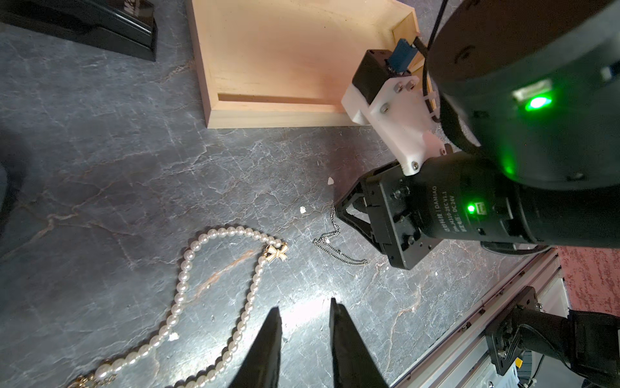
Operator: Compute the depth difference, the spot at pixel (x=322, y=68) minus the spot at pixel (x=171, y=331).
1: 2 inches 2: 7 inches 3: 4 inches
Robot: 3
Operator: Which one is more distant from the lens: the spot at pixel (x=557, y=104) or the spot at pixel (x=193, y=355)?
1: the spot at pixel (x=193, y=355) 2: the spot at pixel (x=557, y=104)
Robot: 1
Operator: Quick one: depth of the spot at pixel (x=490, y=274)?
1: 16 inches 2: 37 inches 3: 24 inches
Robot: 1
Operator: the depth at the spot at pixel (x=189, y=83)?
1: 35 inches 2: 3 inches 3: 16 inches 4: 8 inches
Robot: 4
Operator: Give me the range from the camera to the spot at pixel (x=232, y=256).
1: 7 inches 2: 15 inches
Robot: 1
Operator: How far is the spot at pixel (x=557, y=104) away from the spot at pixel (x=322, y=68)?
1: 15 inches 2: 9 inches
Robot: 2
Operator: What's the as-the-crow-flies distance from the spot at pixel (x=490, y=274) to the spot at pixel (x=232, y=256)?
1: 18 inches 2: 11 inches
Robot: 1
